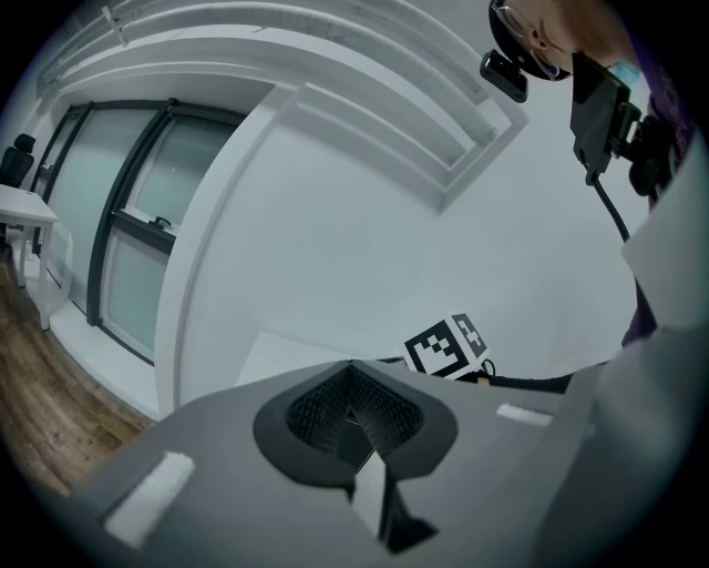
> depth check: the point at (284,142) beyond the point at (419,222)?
No
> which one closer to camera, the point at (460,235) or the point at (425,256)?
The point at (460,235)
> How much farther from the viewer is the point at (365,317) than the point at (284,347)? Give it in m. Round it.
0.19 meters
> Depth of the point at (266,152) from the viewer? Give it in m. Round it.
0.54 meters
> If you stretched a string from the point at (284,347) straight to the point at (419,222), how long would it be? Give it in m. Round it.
0.81 meters
